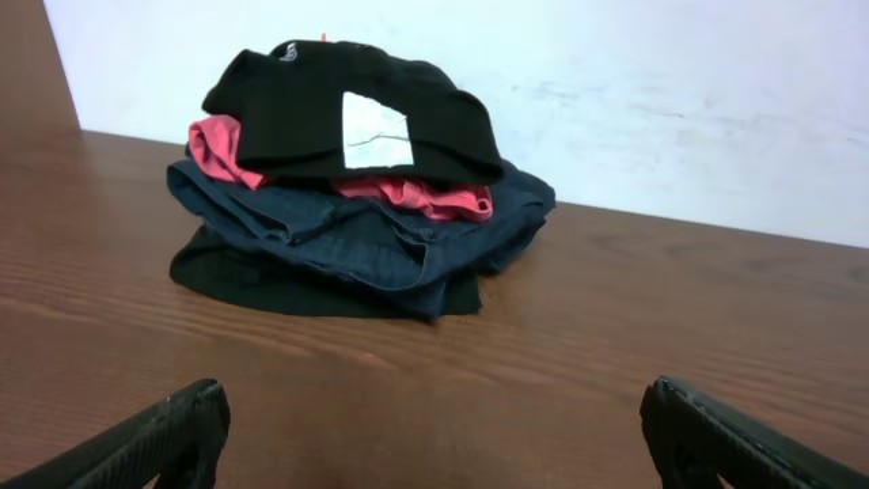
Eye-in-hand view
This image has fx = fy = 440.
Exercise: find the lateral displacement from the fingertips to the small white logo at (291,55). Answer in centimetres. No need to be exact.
Left 12 cm

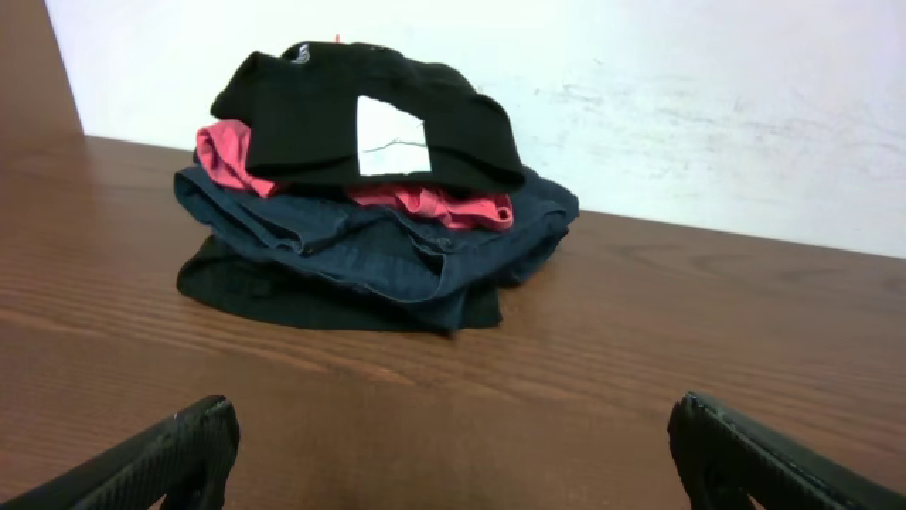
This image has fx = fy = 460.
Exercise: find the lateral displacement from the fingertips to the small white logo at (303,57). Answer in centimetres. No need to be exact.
Left 12 cm

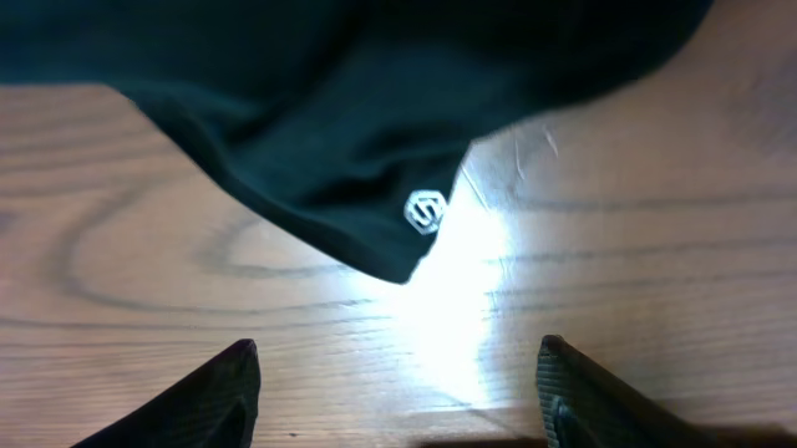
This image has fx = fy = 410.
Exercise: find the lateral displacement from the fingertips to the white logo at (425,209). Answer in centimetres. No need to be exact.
Right 1 cm

